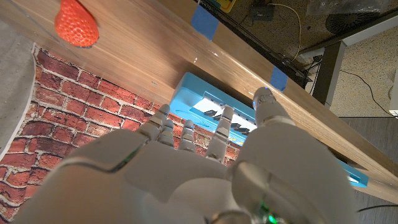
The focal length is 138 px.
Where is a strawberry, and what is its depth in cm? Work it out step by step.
Pixel: (76, 25)
Endpoints: (61, 38), (88, 11)
Size in pixels = sqrt((88 - 61)^2 + (38 - 11)^2) = 38 px
Real size: about 4.1 cm
Distance = focal length * real size / size in pixels = 138 * 4.1 / 38 = 14.9 cm
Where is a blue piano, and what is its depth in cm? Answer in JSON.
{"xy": [205, 99], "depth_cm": 18.5}
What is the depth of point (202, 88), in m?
0.178
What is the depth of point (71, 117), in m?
0.690
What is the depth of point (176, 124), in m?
0.860
